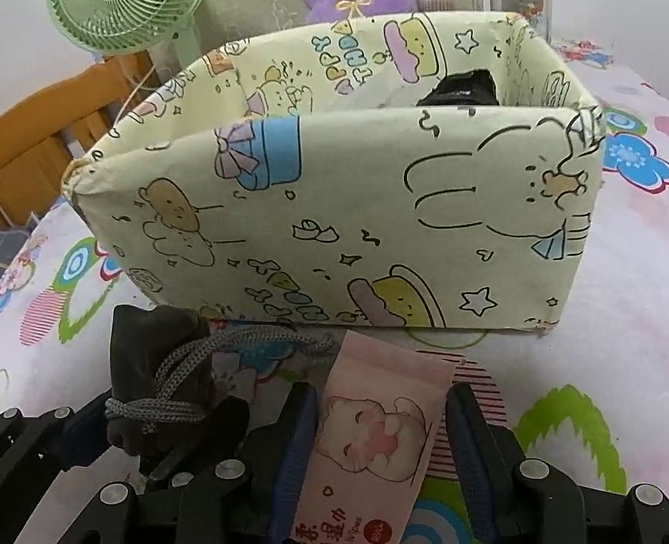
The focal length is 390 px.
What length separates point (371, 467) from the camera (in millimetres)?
116

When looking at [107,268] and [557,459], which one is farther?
[107,268]

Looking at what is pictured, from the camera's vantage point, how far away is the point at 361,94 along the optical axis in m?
0.23

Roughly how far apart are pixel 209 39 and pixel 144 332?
627 mm

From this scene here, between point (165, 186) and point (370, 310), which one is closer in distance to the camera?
point (165, 186)

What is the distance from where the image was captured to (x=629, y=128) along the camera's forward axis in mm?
244

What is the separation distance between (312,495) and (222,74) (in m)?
0.24

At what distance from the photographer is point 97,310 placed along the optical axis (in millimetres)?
232

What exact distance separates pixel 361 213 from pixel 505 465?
0.08 m

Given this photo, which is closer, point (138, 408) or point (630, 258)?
point (138, 408)

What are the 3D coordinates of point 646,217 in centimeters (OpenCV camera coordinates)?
(18.1, -3.6, 17.6)

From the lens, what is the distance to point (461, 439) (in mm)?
91

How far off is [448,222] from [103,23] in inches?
18.80

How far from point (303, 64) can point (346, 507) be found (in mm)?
236

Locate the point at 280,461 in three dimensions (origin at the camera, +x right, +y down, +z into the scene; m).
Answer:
(-0.013, 0.042, 0.080)

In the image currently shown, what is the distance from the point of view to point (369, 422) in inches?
4.84

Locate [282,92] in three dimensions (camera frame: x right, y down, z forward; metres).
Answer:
(-0.037, -0.119, 0.242)

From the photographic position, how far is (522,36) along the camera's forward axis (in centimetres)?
15.0

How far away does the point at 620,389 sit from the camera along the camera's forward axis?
0.12 meters

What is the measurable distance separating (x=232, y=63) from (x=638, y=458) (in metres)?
0.30

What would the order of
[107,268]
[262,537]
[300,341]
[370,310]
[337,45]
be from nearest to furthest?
[262,537], [370,310], [300,341], [337,45], [107,268]

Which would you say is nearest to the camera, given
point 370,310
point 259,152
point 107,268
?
point 259,152

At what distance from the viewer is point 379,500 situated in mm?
109
